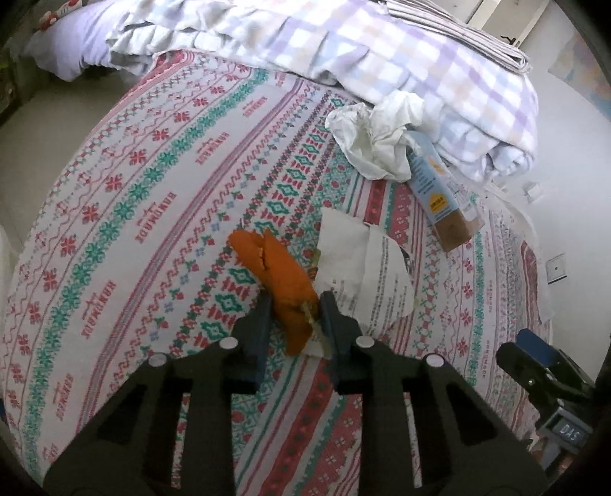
Comparing how far the peel near (282, 274) and the tissue near (378, 141) are from the camera, the farther is the tissue.
Looking through the camera, the bed cover near (160, 198) is about 5.3 inches away.
Going straight from the white paper near (367, 267) to the bed cover near (160, 198) covers 5.5 inches.
The tissue near (378, 141) lies at a distance from the spot at (118, 234) of about 7.7 inches.
Of the two, the spot at (470, 211) and the spot at (186, 227), the one nearest the camera is the spot at (186, 227).
